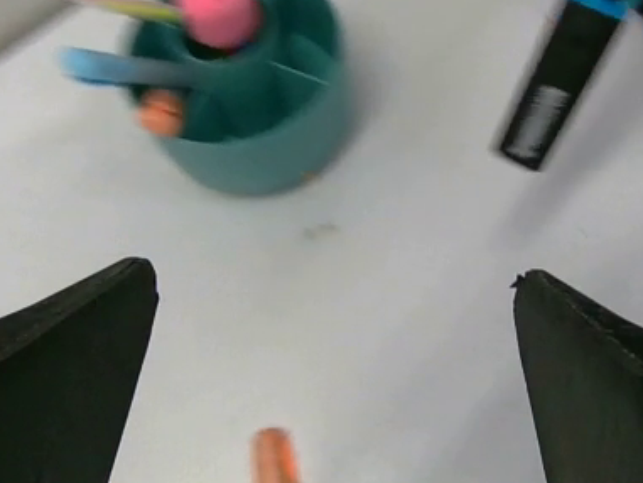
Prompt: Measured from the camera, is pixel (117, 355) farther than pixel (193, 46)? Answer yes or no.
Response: no

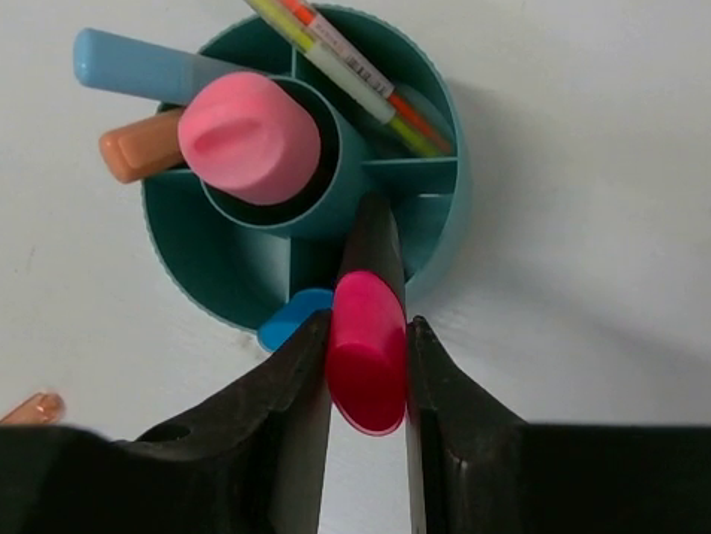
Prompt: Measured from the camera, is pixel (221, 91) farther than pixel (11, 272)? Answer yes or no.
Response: no

